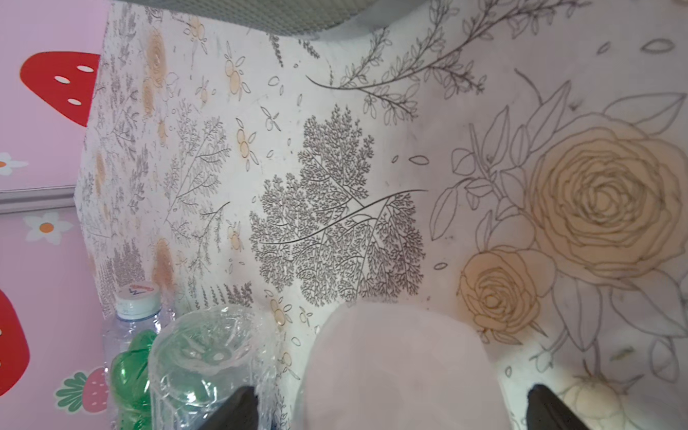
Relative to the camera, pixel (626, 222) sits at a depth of 3.1 inches.
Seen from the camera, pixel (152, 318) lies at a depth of 12.9 inches.
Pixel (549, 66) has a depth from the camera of 3.5 inches.
